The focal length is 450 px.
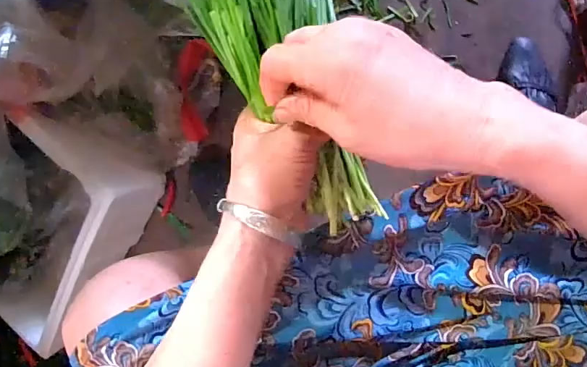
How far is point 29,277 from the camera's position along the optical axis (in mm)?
742

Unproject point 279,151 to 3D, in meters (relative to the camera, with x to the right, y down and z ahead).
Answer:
(-0.009, -0.020, 0.275)

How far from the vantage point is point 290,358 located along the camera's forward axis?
1.217ft

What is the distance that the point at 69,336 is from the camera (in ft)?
1.07

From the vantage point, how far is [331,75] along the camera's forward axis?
210mm

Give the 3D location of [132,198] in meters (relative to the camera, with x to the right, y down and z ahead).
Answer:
(-0.263, 0.021, 0.696)

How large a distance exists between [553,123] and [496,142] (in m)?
0.03

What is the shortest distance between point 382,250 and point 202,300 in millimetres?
157

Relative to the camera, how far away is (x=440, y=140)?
0.20 m

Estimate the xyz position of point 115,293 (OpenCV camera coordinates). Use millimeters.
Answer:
(-151, 91, 347)

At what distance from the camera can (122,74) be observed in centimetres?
67.2

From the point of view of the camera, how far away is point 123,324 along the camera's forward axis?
31.8 cm

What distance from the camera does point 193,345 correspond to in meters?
0.27

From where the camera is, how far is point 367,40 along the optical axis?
0.21m
